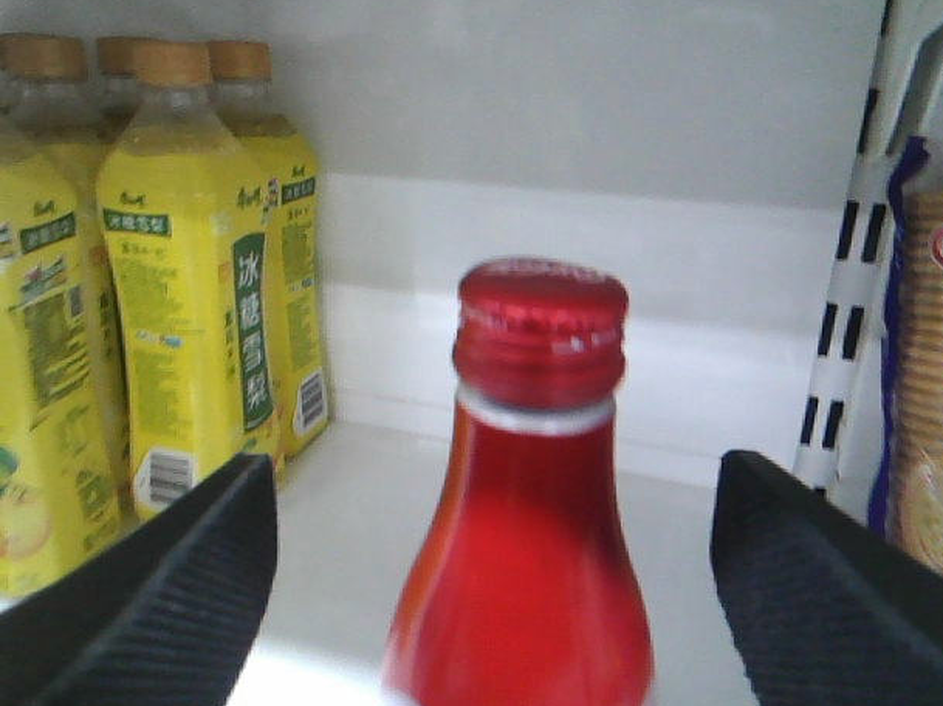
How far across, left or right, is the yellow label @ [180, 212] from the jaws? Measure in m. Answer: Left by 0.124 metres
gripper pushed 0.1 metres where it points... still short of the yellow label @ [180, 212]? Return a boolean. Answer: True
